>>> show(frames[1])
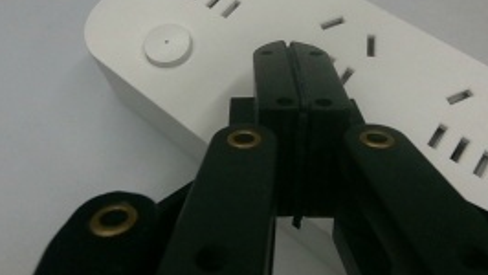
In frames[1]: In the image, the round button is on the left.
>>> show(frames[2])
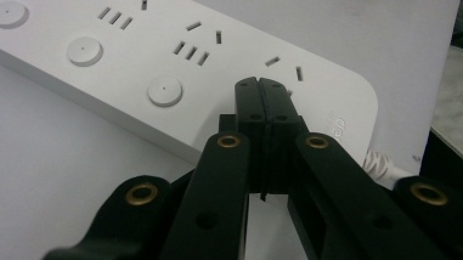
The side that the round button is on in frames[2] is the left.
